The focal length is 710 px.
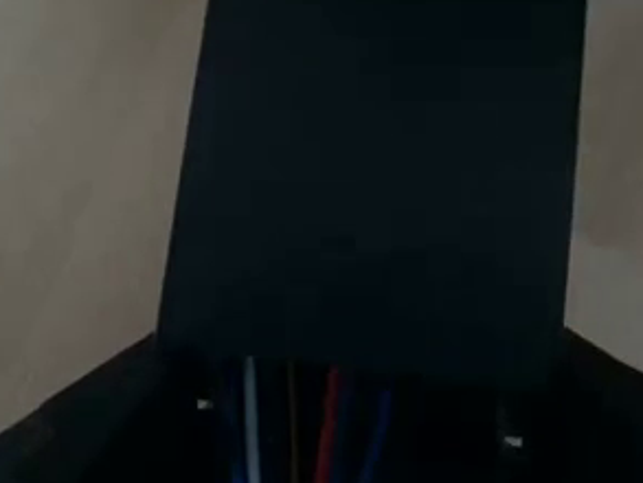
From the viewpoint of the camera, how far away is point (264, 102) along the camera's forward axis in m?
0.08

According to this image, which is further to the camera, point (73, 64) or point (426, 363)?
point (73, 64)

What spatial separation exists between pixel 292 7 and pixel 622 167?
0.296 feet

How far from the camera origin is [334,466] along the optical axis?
0.292 feet

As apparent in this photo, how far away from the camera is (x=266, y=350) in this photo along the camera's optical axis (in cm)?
8.1

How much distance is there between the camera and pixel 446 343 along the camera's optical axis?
0.262 feet

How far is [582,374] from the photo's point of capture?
87 mm

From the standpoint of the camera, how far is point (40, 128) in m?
0.14

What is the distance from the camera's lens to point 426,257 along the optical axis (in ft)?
0.26

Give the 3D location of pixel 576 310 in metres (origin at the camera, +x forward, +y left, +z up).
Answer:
(0.141, -0.049, -0.013)

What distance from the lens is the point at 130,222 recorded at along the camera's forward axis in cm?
13.8

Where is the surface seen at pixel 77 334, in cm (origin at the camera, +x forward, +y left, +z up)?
(13.4, 4.7, -1.8)

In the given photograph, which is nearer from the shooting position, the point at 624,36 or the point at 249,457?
the point at 249,457

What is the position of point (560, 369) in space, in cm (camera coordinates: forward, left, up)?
(8.8, -2.9, -1.6)

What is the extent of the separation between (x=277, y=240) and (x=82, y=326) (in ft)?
0.23

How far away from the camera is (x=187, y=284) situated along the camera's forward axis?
82 millimetres

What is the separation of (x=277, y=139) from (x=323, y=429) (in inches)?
1.44

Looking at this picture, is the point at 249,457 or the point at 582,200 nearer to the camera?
the point at 249,457

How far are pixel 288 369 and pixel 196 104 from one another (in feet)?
0.11

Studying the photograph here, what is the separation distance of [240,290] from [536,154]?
0.122ft

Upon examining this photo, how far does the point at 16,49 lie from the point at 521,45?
0.344ft
